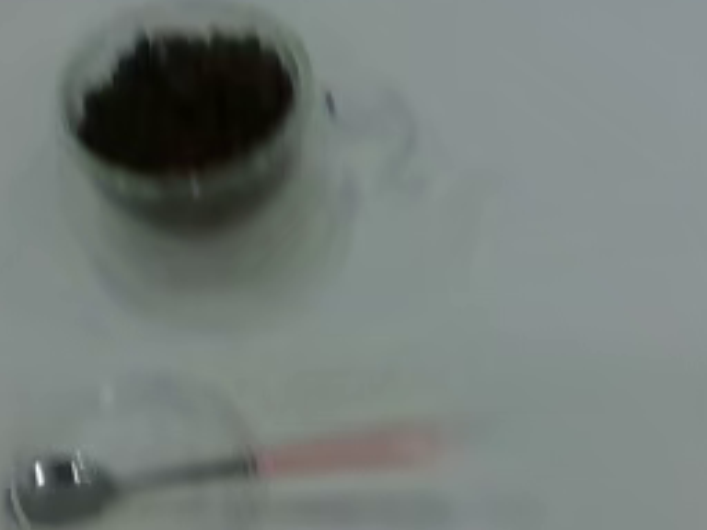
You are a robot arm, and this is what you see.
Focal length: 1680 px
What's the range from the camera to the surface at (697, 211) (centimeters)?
about 61.7 cm
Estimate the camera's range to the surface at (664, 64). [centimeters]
about 66.1 cm
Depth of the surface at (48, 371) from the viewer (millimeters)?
about 591 mm
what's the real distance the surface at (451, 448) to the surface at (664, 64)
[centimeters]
about 19.1 cm
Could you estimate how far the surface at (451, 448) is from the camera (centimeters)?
about 56.4 cm
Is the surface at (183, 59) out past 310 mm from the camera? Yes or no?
yes
